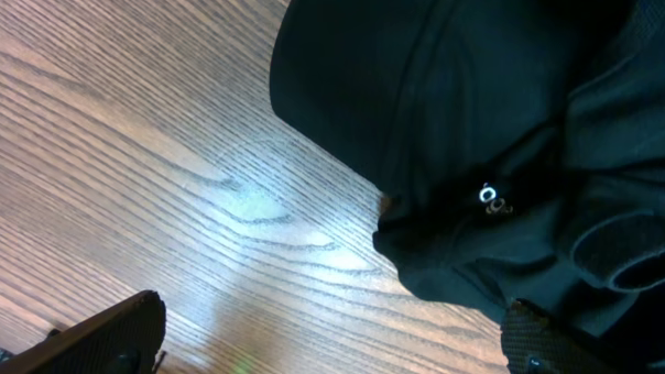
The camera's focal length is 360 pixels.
In this photo, of the spot at (55,55) and the spot at (545,47), the more distant one is the spot at (55,55).
The camera sees the spot at (97,37) at a depth of 0.18 m.
Relative to the camera, the spot at (107,21) sits at a depth of 0.17 m.
By my estimate, the spot at (318,217) is 0.20 m from the camera.
distance from the spot at (172,206) to the spot at (318,217) is roughly 0.09 m
Looking through the camera, the spot at (221,24) is about 0.16 m away.
The scene depth at the spot at (172,206) is 0.21 m.
The actual distance between the spot at (107,21) and the spot at (97,37) is close to 0.01 m.
